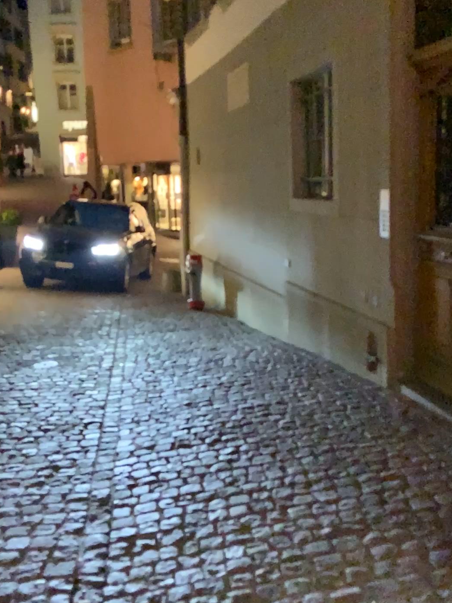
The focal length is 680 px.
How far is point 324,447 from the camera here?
11.6ft

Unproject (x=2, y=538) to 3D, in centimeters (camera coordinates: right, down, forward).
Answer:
(-92, 97, 283)

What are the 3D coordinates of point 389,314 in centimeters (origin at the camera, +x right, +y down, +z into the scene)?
(106, 8, 440)

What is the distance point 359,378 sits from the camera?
483 centimetres

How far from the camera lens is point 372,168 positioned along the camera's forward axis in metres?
4.50

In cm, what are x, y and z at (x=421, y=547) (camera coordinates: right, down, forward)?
(70, 88, 242)

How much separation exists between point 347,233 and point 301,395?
1.25m

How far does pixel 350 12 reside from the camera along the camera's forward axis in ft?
14.6

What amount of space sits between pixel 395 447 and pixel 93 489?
151cm

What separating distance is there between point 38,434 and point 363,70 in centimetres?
305

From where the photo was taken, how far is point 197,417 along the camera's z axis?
167 inches

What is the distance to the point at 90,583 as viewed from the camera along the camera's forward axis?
245 cm

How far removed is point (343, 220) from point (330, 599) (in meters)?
3.22

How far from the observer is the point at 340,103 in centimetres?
468

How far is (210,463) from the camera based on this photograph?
11.4ft

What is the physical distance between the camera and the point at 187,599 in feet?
7.49
